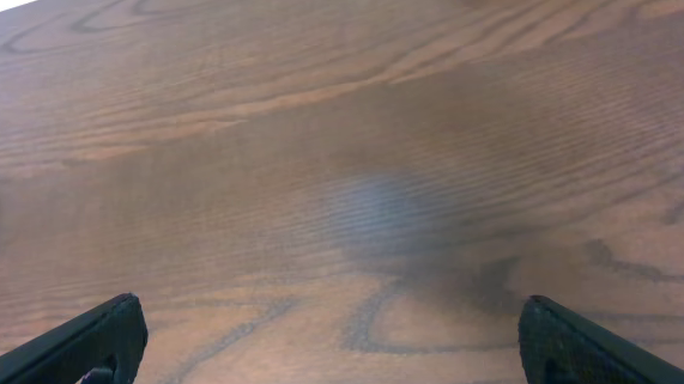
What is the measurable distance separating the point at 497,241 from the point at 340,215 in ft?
0.379

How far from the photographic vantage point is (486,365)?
9.65 inches

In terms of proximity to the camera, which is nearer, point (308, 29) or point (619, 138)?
point (619, 138)

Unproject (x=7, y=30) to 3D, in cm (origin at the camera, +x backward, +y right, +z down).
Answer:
(-53.5, -48.7, -23.5)

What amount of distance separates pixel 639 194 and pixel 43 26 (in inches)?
28.11

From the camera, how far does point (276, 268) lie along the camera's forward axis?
0.298m

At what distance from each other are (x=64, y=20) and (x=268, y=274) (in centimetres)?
50.2

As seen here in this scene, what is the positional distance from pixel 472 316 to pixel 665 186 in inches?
6.41

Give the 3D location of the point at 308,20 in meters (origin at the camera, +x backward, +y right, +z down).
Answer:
(-0.421, -0.037, -0.189)

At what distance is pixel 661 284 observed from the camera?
24.9cm

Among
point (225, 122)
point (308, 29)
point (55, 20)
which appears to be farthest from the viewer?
point (55, 20)

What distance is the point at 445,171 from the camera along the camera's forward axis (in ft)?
1.016

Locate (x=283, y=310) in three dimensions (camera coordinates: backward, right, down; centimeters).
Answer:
(-28.2, -4.3, 8.6)

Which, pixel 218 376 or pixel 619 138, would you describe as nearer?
pixel 218 376

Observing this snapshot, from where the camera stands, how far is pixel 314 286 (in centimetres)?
28.6

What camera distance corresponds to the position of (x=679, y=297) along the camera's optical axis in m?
0.244

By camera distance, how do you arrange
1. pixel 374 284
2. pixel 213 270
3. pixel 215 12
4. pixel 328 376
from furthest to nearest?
pixel 215 12 → pixel 213 270 → pixel 374 284 → pixel 328 376

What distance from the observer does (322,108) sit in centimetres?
36.1

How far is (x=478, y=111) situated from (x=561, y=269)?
0.458ft

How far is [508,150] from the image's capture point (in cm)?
30.8

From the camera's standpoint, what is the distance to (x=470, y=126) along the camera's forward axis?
1.064 feet

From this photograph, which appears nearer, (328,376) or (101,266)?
(328,376)

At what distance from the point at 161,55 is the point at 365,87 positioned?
25.5 centimetres
